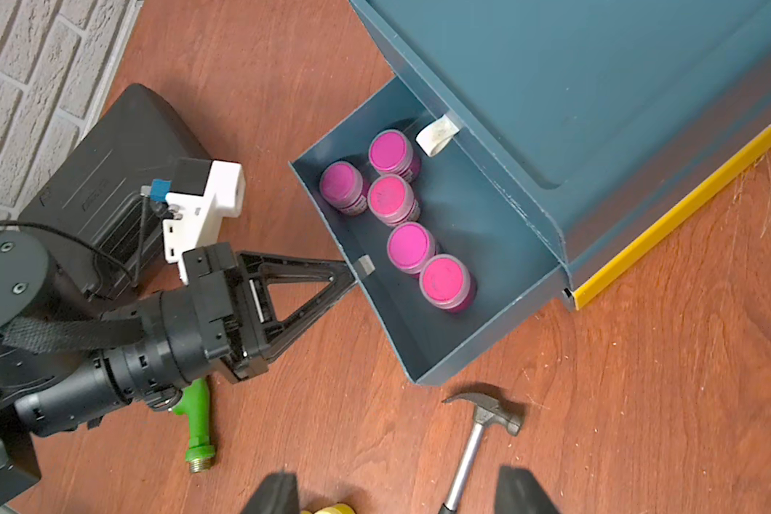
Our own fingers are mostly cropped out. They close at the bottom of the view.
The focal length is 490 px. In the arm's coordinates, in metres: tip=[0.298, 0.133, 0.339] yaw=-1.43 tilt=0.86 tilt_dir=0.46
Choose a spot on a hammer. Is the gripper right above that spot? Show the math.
Hammer: at (489, 413)
Spot straight below the gripper: (544, 435)
Error right in the image: about -0.040 m
Error up in the image: about 0.015 m
Image right, in the arm's axes = (cos(yaw), sin(yaw)) = (cos(-1.43), sin(-1.43)) = (0.140, -0.990)
Image up, in the arm's axes = (-sin(yaw), cos(yaw)) = (0.990, 0.140)
Move = error right * image right + error up * image up = -0.040 * (0.140, -0.990) + 0.015 * (0.990, 0.140) = (0.009, 0.042) m
New position = tip + move = (0.298, 0.133) + (0.009, 0.042) = (0.307, 0.175) m
Distance to move = sqrt(0.009^2 + 0.042^2) = 0.043 m
Lined up (within 0.02 m)? 0.043 >= 0.02, so no
